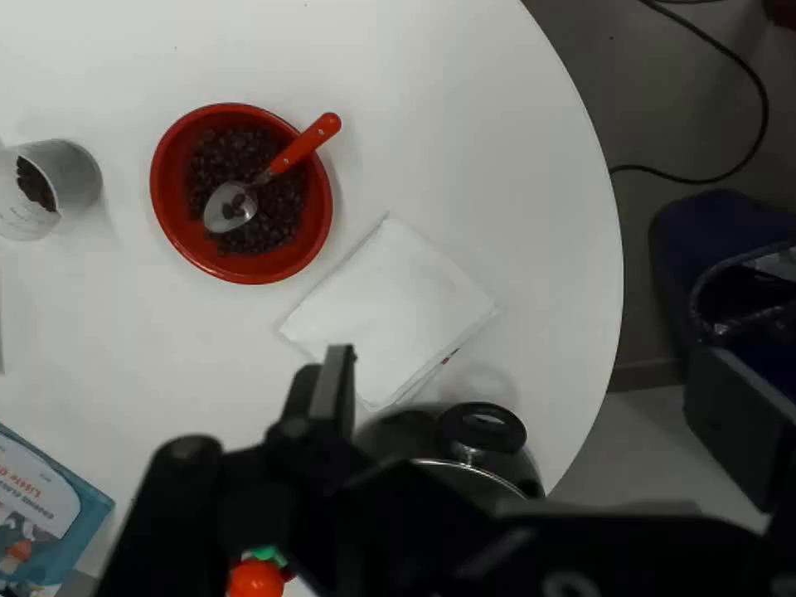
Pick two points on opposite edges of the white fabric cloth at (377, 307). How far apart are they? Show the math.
Actual span ≈ 14.8 cm
Edges: (337, 267), (437, 366)
Apparent span = √((437 − 337)² + (366 − 267)²) = 141 px
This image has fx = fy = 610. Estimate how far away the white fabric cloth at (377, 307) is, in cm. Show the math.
Distance from the camera = focal length × actual span / apparent span = 610 × 14.8 / 141 = 64.0 cm
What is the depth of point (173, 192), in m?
0.556
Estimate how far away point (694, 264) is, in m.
1.082
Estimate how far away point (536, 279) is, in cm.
59.4
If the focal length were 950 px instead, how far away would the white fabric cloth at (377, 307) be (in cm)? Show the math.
Distance from the camera = focal length × actual span / apparent span = 950 × 14.8 / 141 = 99.7 cm
